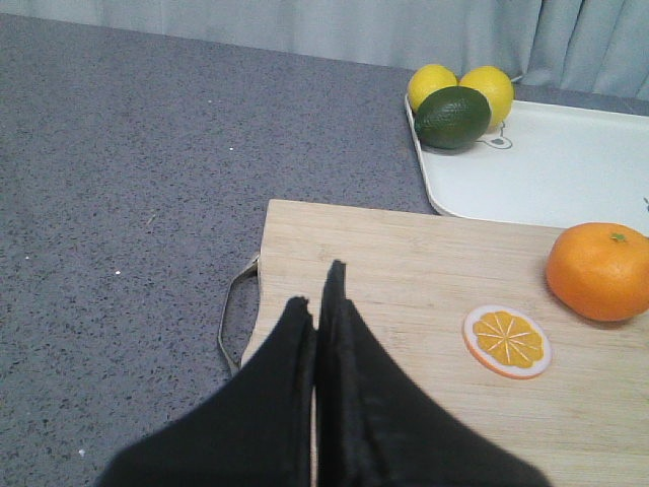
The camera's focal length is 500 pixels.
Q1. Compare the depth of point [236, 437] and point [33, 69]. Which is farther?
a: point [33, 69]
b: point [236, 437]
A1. a

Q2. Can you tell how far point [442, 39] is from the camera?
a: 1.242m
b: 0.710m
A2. b

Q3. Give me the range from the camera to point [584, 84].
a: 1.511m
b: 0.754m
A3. b

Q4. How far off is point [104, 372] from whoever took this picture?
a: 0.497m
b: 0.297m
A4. b

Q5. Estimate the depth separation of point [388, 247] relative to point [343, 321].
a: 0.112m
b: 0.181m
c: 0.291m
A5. c

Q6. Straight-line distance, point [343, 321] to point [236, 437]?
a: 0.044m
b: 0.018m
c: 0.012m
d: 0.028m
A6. a

